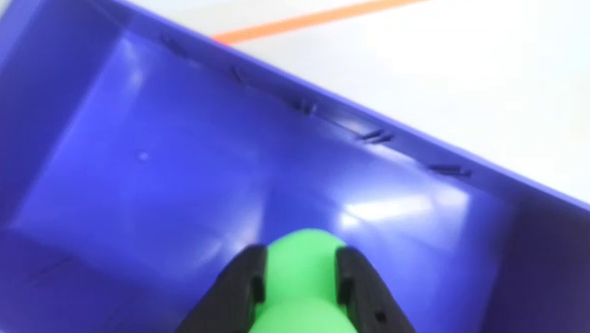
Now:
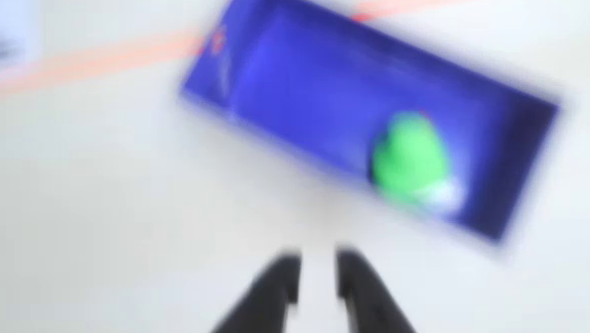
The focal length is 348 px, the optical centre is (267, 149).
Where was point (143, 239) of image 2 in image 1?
out of view
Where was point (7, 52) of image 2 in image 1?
out of view
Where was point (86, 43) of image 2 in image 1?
out of view
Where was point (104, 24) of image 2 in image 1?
out of view
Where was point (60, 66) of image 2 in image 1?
out of view
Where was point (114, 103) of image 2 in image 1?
out of view
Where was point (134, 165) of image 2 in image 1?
out of view
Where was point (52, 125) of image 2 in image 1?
out of view
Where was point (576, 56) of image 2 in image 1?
out of view
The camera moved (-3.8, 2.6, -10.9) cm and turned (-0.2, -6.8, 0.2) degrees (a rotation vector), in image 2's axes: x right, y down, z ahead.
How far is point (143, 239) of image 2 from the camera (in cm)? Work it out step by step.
Match in image 1: out of view, so can't triangulate
Depth ≈ 29.5 cm
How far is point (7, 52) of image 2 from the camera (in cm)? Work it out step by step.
Match in image 1: out of view, so can't triangulate
Depth ≈ 36.8 cm
